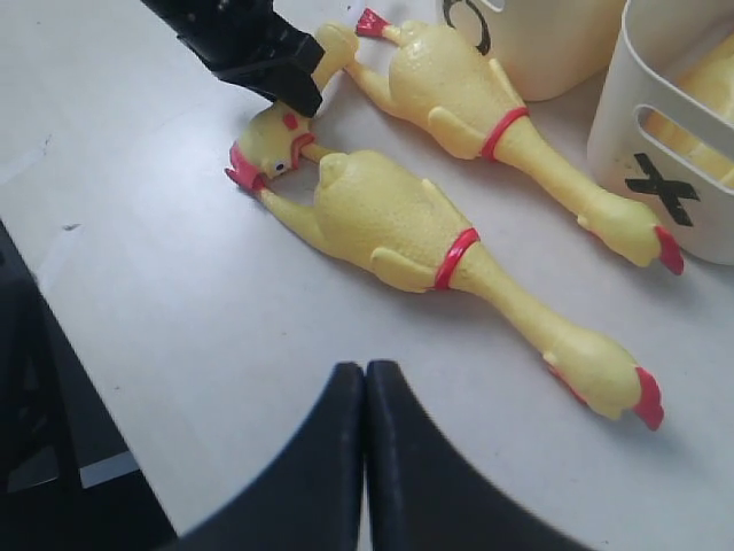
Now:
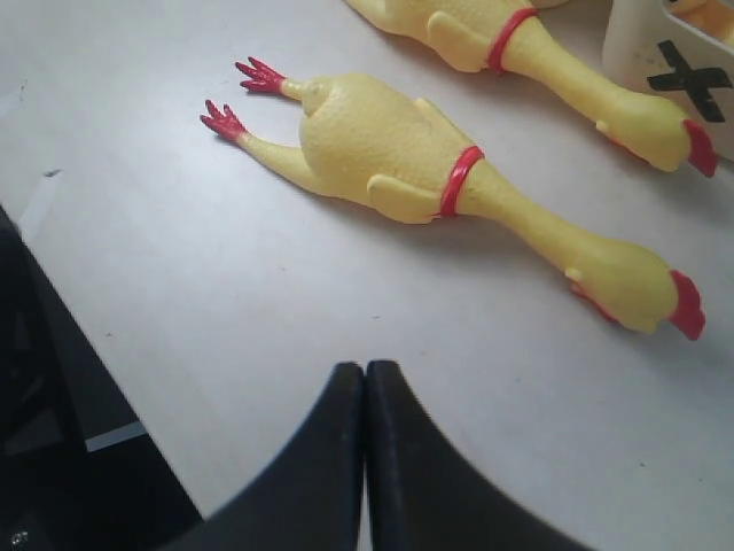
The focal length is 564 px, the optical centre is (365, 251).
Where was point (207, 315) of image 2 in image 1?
[210, 372]
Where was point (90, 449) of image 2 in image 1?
[85, 485]
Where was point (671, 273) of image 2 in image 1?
[636, 369]
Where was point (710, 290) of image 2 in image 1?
[675, 379]
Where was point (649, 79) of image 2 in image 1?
[627, 181]
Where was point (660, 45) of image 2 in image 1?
[636, 155]
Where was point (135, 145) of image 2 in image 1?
[152, 204]
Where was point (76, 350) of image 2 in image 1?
[80, 391]
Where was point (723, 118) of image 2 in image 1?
[691, 223]
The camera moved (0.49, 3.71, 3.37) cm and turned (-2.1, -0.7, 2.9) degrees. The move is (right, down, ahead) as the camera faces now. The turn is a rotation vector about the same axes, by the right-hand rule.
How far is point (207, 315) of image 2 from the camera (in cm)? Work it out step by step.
In image 1: (210, 372)
Lens distortion: small
Without the rotation = (210, 372) rotated by (2.1, 0.7, -2.9) degrees = (224, 358)
Shift in y = 358 - 315 = 43 px
Pixels from centre = 358 - 251 = 107 px
Depth = (focal length · move down - pixels from centre · move ahead) / shift = (564 · 3.71 - 107 · 3.37) / 43 = (2092.44 - 360.59) / 43 = 1731.85 / 43 = 40.3 cm
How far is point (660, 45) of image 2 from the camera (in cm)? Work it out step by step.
In image 1: (636, 155)
Lens distortion: small
Without the rotation = (636, 155) rotated by (2.1, 0.7, -2.9) degrees = (641, 119)
Shift in y = 119 - 45 = 74 px
Pixels from centre = 119 - 251 = -132 px
Depth = (focal length · move down - pixels from centre · move ahead) / shift = (564 · 3.71 - (-132) · 3.37) / 74 = (2092.44 - (-444.84)) / 74 = 2537.28 / 74 = 34.3 cm
